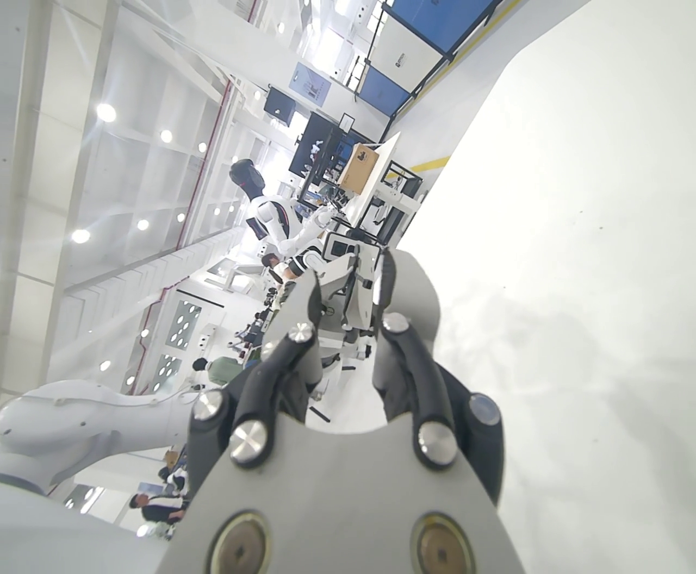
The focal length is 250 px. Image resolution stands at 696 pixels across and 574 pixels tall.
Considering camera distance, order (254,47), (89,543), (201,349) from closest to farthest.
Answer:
(89,543) → (254,47) → (201,349)

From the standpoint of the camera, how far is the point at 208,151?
443.7 centimetres

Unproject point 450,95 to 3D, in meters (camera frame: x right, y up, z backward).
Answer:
(1.034, 2.118, -2.957)

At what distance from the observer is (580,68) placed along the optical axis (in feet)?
0.916

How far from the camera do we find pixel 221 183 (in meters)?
5.103

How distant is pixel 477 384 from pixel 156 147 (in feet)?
16.989

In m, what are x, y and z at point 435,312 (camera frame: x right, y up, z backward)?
(0.027, -0.017, -0.095)

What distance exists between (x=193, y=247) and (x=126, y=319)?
165.5 centimetres

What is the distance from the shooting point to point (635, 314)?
0.525 feet

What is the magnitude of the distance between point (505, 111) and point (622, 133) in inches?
8.97

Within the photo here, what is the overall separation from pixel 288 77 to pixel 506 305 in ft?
14.940

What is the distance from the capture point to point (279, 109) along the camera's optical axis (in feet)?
13.219

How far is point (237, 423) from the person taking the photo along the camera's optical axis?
2.44 inches

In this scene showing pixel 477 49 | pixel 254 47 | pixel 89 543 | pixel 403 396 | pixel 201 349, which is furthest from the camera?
pixel 201 349

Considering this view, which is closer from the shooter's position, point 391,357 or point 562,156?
point 391,357

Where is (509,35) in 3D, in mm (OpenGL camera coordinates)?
(1283, 2086, -2158)

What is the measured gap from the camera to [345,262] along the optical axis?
16.3 centimetres

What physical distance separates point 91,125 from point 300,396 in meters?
4.189

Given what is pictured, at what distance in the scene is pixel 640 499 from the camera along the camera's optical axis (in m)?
0.128

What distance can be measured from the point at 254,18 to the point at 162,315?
5.446 metres

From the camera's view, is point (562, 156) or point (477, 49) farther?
point (477, 49)

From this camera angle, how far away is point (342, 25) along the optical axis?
186.06 inches

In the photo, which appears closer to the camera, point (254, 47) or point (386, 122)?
point (254, 47)
